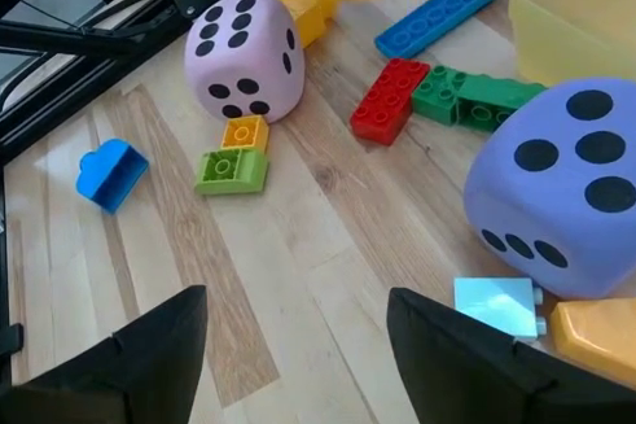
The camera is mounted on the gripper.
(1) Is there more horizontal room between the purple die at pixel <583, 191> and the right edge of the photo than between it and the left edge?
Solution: No
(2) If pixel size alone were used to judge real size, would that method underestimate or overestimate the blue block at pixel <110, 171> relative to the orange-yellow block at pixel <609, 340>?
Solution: Underestimate
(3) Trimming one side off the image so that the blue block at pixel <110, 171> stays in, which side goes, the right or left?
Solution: Right
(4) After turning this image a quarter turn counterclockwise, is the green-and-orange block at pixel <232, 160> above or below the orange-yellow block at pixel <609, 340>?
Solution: Below
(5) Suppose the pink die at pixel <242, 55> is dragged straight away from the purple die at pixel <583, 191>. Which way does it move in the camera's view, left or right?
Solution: Left
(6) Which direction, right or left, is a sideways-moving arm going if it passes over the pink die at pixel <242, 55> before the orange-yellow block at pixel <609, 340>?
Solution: Right
